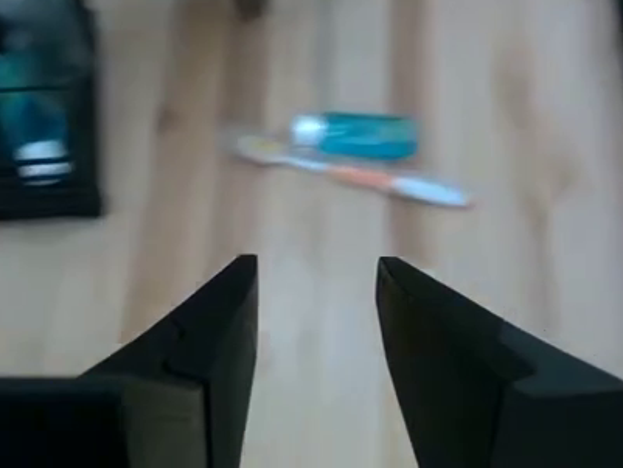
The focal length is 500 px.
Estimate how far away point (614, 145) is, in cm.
42.3
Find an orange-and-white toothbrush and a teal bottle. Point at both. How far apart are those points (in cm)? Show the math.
Orange-and-white toothbrush: at (258, 148), depth ≈ 36.7 cm
Teal bottle: at (365, 136), depth ≈ 36.5 cm
Offset across the image ≈ 7.8 cm
Depth offset = 36.7 - 36.5 = 0.2 cm
Straight-line distance = √(offset across the image² + depth offset²) = √(7.8² + 0.2²) = 7.8 cm
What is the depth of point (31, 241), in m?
0.321
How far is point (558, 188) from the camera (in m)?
0.401
